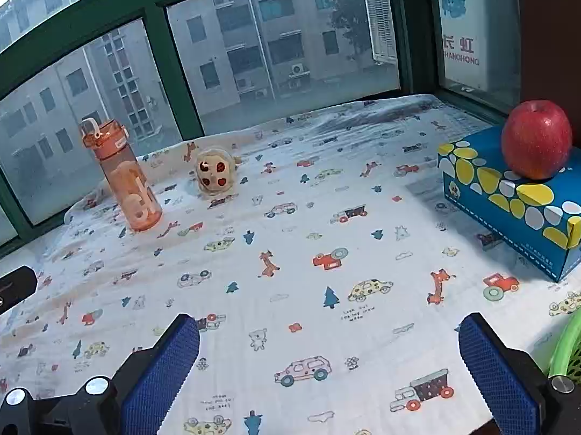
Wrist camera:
Operator: Is a rightward move in the image the correct choice for getting from the bottle at <126, 181> to the wrapper? Format: JSON
Robot: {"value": "yes"}
Operator: Panning which way, left or right, would be sensible if you want the red apple centred in the shot? Format: JSON
Robot: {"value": "right"}
Operator: Sorting items by how far they are from the camera, closest first, does the bottle at <126, 181> come after the red apple? Format: JSON
Robot: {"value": "yes"}
Operator: If the true camera distance of the wrapper were mistakenly recorded as the distance of the red apple, would the recorded value for the red apple be too low or too high? Format: JSON
Robot: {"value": "too high"}
Operator: If you average the pixel positions of the wrapper and the red apple, is the result to the left or right of the wrapper? Format: JSON
Robot: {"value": "right"}
